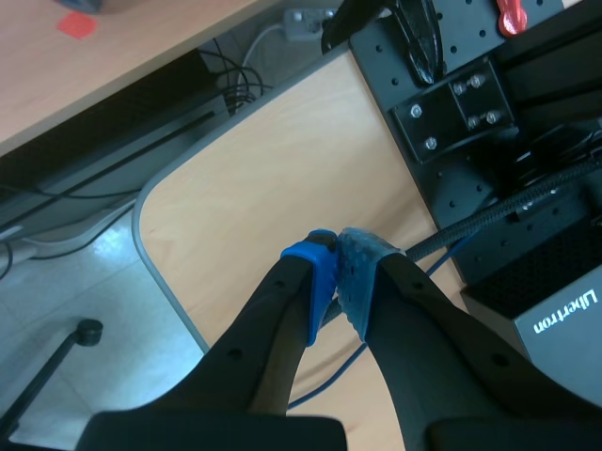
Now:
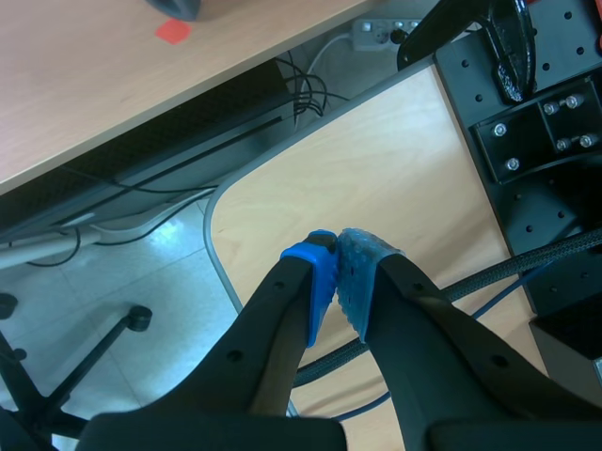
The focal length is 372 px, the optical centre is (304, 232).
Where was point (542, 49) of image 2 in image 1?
[447, 32]
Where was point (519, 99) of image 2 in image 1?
[431, 81]
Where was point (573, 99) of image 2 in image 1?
[476, 78]
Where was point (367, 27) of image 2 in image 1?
[298, 17]
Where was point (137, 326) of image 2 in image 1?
[88, 341]
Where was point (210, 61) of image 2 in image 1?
[122, 56]
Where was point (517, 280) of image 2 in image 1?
[446, 252]
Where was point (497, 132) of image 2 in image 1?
[413, 114]
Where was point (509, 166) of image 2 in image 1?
[428, 146]
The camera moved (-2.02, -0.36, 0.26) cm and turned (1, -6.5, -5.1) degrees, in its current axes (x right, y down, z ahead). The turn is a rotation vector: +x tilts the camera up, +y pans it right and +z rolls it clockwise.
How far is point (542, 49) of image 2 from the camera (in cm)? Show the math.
In image 1: (447, 32)
Lens distortion: small
With the camera's turn undone = (447, 32) rotated by (-1, 6.5, 5.1) degrees = (514, 46)
Parallax in x = 514 - 542 = -28 px
Pixels from centre = 514 - 304 = 210 px
Depth = (focal length * move right - pixels from centre * move ahead) / parallax = (372 * (-2.02) - 210 * 0.26) / (-28) = (-751.44 - 54.6) / (-28) = -806.04 / (-28) = 28.8 cm
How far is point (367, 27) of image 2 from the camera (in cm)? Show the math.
In image 1: (298, 17)
Lens distortion: small
With the camera's turn undone = (298, 17) rotated by (-1, 6.5, 5.1) degrees = (359, 26)
Parallax in x = 359 - 367 = -8 px, too small to triangulate
Depth by eye: about 91.4 cm
